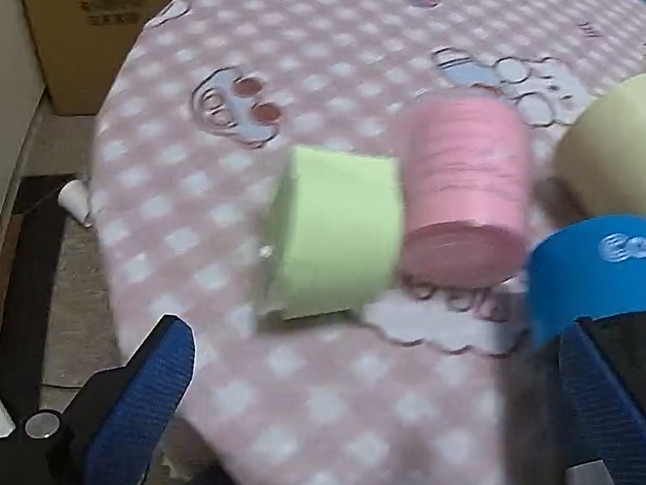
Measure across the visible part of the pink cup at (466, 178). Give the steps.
True size: about 8.7 cm
Edge pixels: (465, 287), (467, 89)
Size in the image = sqrt((467 - 465)^2 + (287 - 89)^2) = 198 px
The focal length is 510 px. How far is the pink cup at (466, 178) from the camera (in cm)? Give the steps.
Depth = focal length * true size / size in the image = 510 * 8.7 / 198 = 22.4 cm
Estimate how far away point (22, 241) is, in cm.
91.0
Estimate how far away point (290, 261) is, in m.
0.162
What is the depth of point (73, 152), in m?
1.082
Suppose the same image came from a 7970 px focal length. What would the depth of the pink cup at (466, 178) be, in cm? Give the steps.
Depth = focal length * true size / size in the image = 7970 * 8.7 / 198 = 350.2 cm
